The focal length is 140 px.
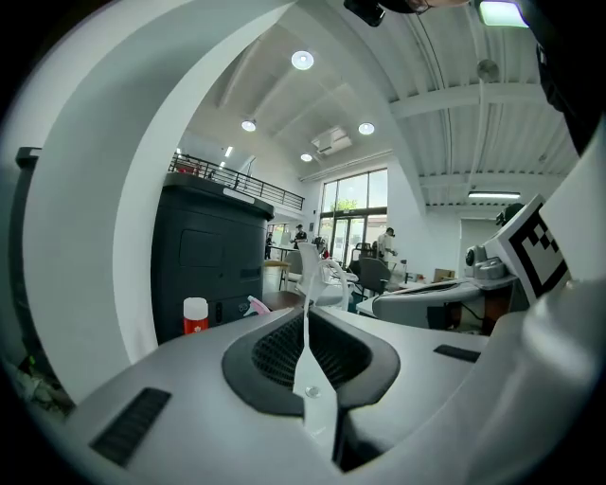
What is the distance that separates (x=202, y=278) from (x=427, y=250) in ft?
17.00

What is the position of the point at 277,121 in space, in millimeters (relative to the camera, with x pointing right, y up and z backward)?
(-947, 4376, -4249)

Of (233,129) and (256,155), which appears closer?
(233,129)

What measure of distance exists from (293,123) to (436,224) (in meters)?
5.82

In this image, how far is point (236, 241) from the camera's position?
55.9cm

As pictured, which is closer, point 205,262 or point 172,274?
point 172,274

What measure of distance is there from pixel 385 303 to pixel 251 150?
6526mm

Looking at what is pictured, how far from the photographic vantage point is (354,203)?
5.64 meters

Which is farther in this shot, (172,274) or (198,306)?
(172,274)

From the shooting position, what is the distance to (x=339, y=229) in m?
6.05

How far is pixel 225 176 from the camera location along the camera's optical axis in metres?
4.87

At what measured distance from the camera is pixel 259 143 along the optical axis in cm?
508.4

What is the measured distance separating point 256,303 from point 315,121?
5713mm

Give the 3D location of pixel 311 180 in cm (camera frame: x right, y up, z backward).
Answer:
(40.7, 313.3, -692.1)

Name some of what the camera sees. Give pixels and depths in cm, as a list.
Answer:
- red bottle (196, 315): 26.2 cm

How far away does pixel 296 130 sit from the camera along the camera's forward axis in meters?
4.58

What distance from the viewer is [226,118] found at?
379.0cm

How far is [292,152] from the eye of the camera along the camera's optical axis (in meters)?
6.05
